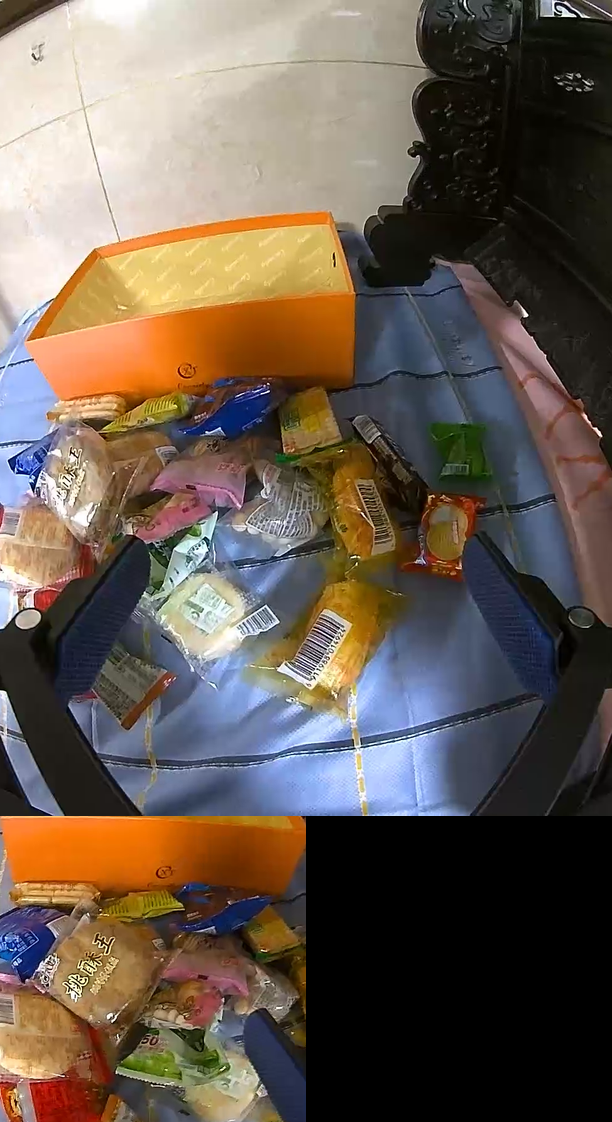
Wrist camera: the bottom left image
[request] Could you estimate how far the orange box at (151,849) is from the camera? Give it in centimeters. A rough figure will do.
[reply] 35 centimeters or so.
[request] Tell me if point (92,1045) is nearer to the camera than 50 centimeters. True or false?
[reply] true
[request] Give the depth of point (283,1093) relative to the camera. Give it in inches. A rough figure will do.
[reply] 3 inches or so.
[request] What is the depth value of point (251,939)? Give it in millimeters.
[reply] The camera is 365 millimeters from point (251,939).
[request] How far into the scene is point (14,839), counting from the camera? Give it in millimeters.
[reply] It's about 322 millimeters away.
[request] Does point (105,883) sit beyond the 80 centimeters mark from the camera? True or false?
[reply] false
